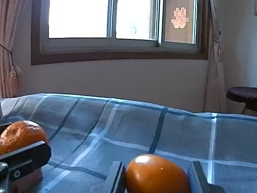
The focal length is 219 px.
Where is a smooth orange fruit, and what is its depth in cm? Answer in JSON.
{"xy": [157, 185], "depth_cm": 10.3}
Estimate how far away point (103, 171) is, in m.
0.310
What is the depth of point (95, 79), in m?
1.457
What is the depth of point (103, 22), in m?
1.509
